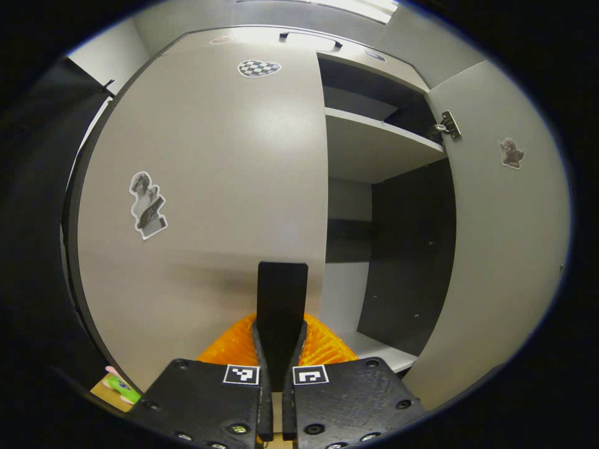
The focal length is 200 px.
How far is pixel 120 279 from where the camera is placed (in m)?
0.113

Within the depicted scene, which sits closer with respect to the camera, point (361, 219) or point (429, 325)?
point (429, 325)

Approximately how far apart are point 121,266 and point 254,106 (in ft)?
0.661

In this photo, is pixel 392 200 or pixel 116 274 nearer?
pixel 116 274

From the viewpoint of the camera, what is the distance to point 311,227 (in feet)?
0.510

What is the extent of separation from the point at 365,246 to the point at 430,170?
26.2cm

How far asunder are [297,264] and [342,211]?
36.1 centimetres

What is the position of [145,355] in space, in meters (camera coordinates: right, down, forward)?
(-0.149, 0.149, 0.109)

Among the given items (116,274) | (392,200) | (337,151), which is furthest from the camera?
(392,200)

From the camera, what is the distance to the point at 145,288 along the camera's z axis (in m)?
0.120

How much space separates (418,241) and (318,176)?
0.869ft

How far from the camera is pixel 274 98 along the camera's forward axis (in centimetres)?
15.7

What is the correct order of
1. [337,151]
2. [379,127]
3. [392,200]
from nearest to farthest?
[379,127], [337,151], [392,200]

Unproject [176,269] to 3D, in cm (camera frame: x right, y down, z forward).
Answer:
(-9.4, 3.9, 12.9)

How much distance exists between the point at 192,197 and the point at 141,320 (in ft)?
0.440

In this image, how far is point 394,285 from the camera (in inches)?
14.47

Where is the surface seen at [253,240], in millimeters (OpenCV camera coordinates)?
(-34, 13, 145)

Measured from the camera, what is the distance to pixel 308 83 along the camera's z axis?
0.552 feet

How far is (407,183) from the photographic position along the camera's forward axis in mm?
350

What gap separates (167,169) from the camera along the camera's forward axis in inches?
5.13

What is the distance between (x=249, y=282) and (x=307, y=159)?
12.1 centimetres

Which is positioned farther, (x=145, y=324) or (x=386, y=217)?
(x=386, y=217)

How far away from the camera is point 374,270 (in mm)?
452
